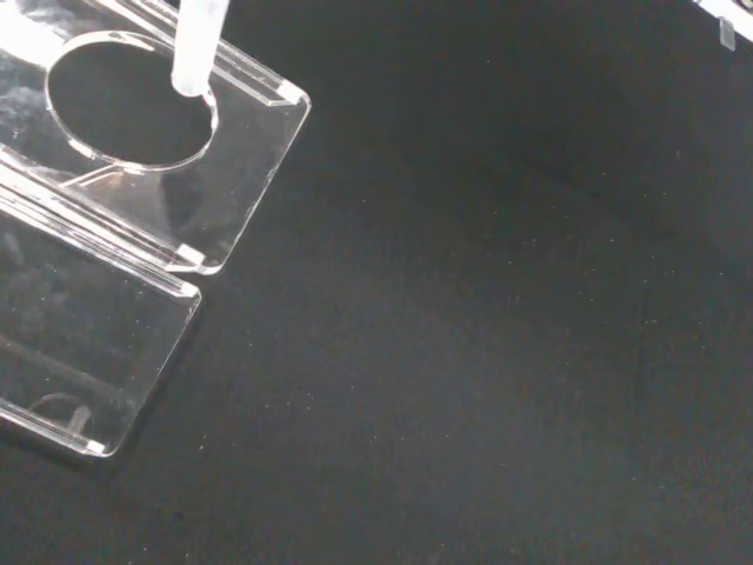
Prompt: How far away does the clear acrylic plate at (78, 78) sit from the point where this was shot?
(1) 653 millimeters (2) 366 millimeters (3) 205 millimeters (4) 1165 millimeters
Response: (3)

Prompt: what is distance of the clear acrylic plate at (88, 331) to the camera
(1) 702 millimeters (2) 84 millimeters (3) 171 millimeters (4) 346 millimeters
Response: (4)

